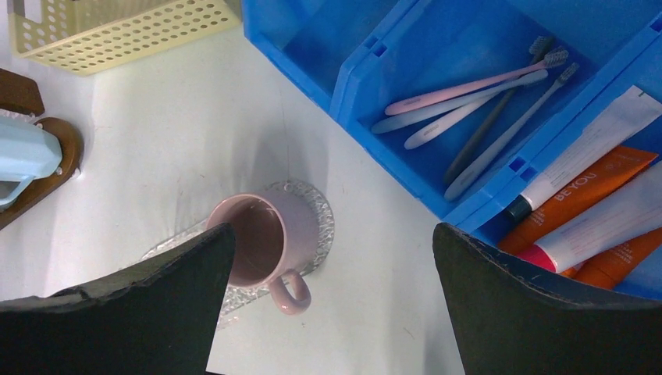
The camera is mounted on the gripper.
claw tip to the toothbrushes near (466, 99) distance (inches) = 10.5
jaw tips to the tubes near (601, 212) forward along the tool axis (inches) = 3.3
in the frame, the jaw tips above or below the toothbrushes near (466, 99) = below
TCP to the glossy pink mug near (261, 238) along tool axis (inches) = 5.0
